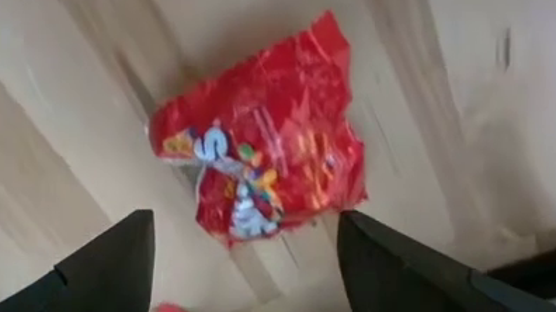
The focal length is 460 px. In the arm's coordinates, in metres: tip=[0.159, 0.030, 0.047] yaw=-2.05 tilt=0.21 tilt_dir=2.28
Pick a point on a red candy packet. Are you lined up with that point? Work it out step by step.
Red candy packet: at (259, 155)
Where the gripper would land: (260, 160)
Offset right in the image ≈ 0.000 m
Offset up in the image ≈ 0.002 m
Image right, in the arm's axes = (cos(yaw), sin(yaw)) = (cos(-2.05), sin(-2.05)) = (-0.461, -0.887)
Image up, in the arm's axes = (-sin(yaw), cos(yaw)) = (0.887, -0.461)
Move = offset right × image right + offset up × image up = 0.000 × (-0.461, -0.887) + 0.002 × (0.887, -0.461) = (0.002, -0.001) m
Goal = tip + move = (0.159, 0.030) + (0.002, -0.001) = (0.161, 0.029) m
Length of the move = √(0.002² + (-0.001)²) = 0.002 m
Lined up (within 0.02 m)? 0.002 < 0.02, so yes
